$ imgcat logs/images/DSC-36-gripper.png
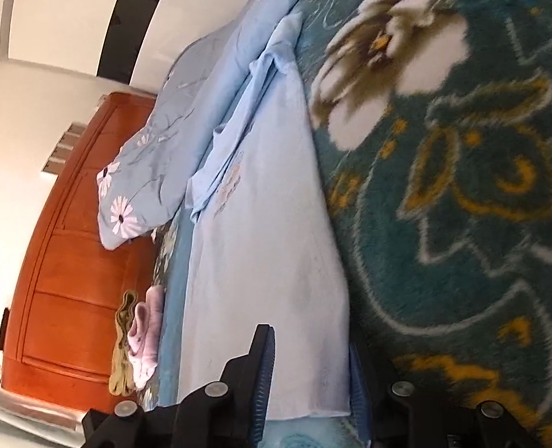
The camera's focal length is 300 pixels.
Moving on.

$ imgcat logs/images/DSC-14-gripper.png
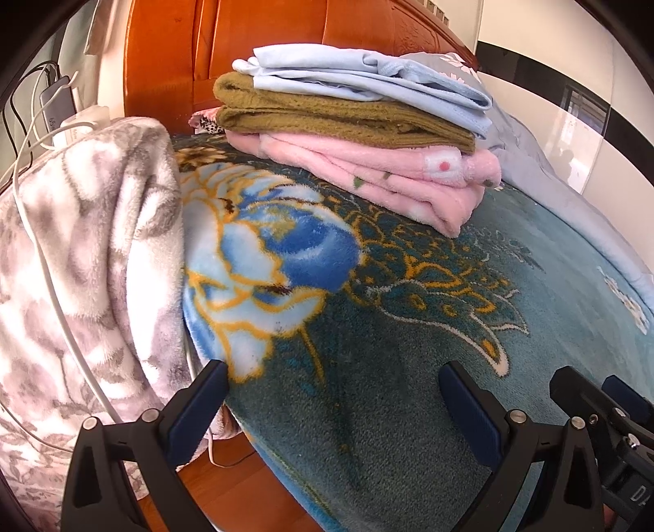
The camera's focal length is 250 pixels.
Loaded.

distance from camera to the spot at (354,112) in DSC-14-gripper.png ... 16.2 centimeters
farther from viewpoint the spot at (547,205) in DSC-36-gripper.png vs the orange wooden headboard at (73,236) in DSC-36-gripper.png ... The orange wooden headboard at (73,236) in DSC-36-gripper.png
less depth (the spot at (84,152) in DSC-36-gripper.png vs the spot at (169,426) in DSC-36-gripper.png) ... The spot at (169,426) in DSC-36-gripper.png
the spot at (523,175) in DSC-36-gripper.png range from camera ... 6.5 centimeters
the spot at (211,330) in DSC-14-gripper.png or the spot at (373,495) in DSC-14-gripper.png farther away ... The spot at (211,330) in DSC-14-gripper.png
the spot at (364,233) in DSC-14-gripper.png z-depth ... 16.2 centimeters
